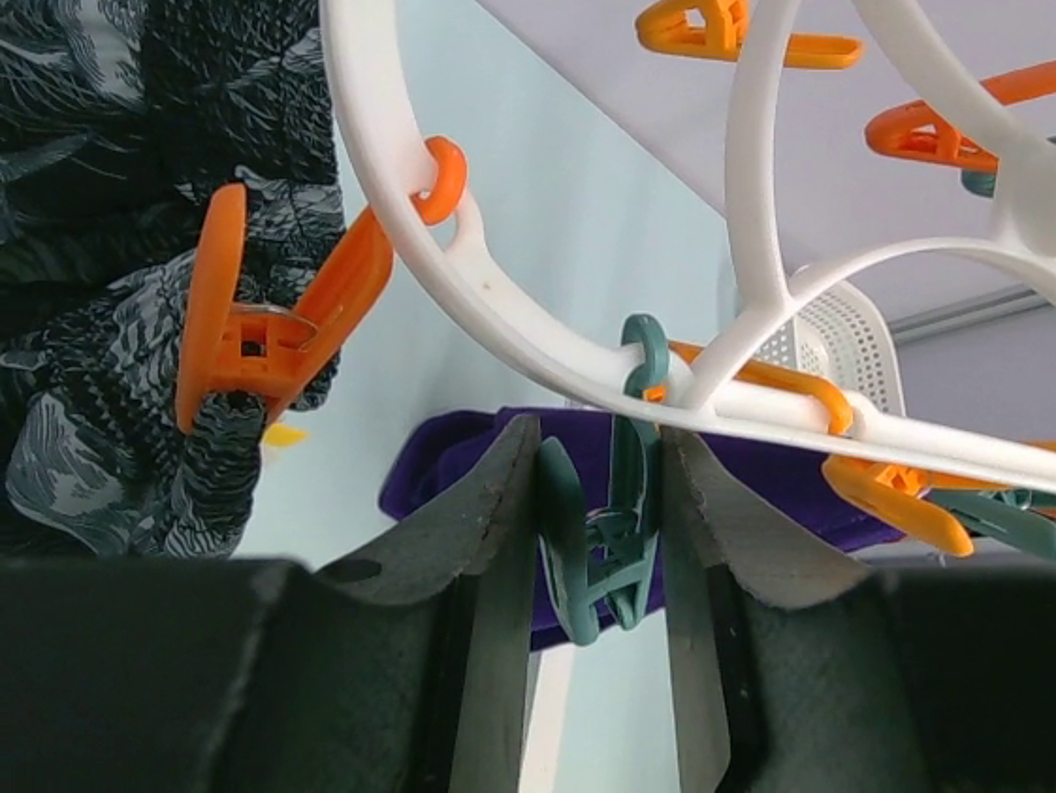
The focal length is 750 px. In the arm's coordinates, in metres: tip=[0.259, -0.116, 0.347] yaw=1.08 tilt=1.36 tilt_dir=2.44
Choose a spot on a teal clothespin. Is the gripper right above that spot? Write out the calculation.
Teal clothespin: pixel (622, 530)
Where the gripper would land: (571, 428)
Gap right in the picture: about 0.002 m
Gap up in the picture: about -0.021 m
Picture right, in the arm's axes = (cos(yaw), sin(yaw)) = (cos(1.08), sin(1.08)) = (0.471, 0.882)
Picture up, in the arm's axes = (-sin(yaw), cos(yaw)) = (-0.882, 0.471)
Move = gap right * picture right + gap up * picture up = 0.002 * (0.471, 0.882) + (-0.021) * (-0.882, 0.471) = (0.019, -0.008) m
New position = tip + move = (0.259, -0.116) + (0.019, -0.008) = (0.278, -0.124) m
Distance to move = sqrt(0.019^2 + (-0.008)^2) = 0.021 m
Lined up (within 0.02 m)? 0.021 >= 0.02, so no
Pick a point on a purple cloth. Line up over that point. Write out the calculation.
Purple cloth: pixel (448, 443)
Where the gripper would land: (571, 428)
Gap right in the picture: about 0.166 m, ignoring height (the point only appears left of the landing spot because of the viewpoint)
Gap up in the picture: about 0.081 m, ignoring height (the point only appears below the landing spot because of the viewpoint)
Picture right, in the arm's axes = (cos(yaw), sin(yaw)) = (cos(1.08), sin(1.08)) = (0.471, 0.882)
Picture up, in the arm's axes = (-sin(yaw), cos(yaw)) = (-0.882, 0.471)
Move = gap right * picture right + gap up * picture up = 0.166 * (0.471, 0.882) + 0.081 * (-0.882, 0.471) = (0.007, 0.185) m
New position = tip + move = (0.259, -0.116) + (0.007, 0.185) = (0.266, 0.069) m
Distance to move = sqrt(0.007^2 + 0.185^2) = 0.185 m
Lined up already (within 0.02 m)? 0.185 >= 0.02, so no
